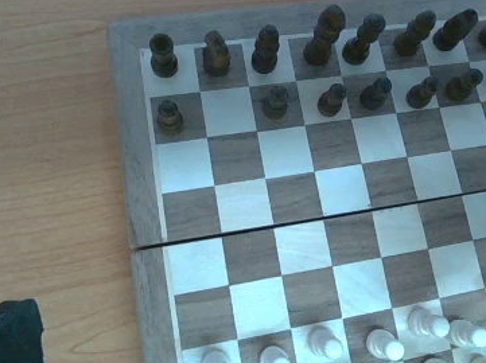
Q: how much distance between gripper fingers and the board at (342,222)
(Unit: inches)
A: 8.9 inches
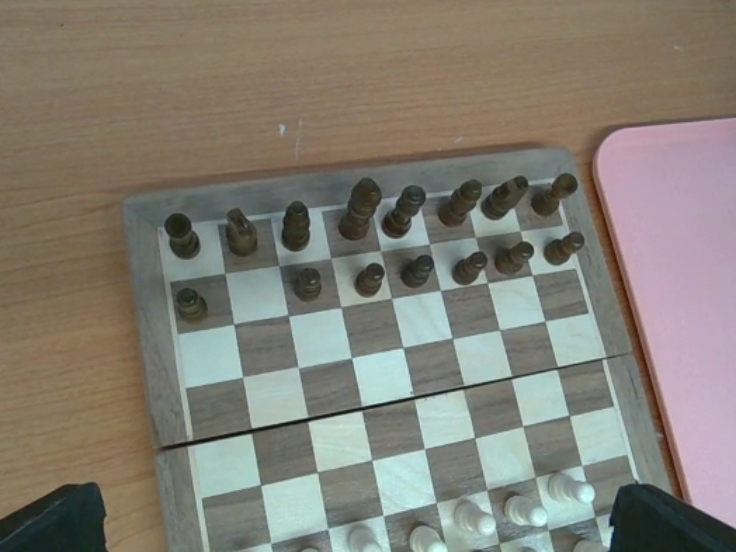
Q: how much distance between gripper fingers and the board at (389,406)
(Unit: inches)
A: 8.5 inches
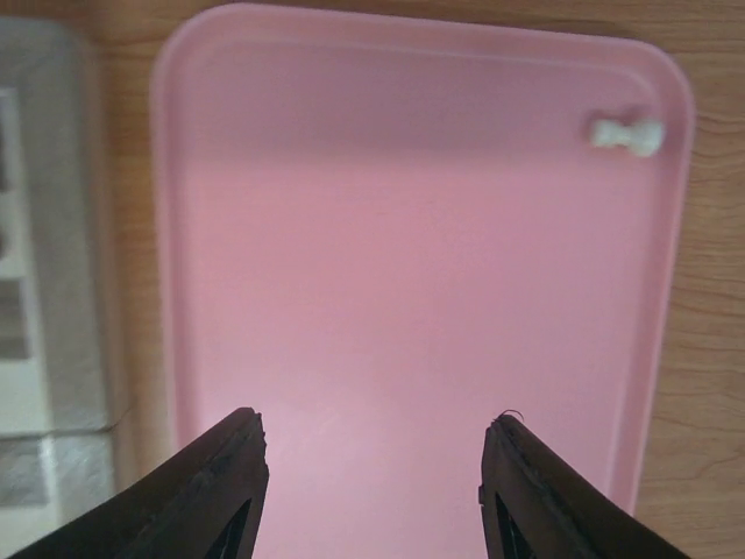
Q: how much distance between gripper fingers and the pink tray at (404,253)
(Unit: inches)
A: 4.4 inches
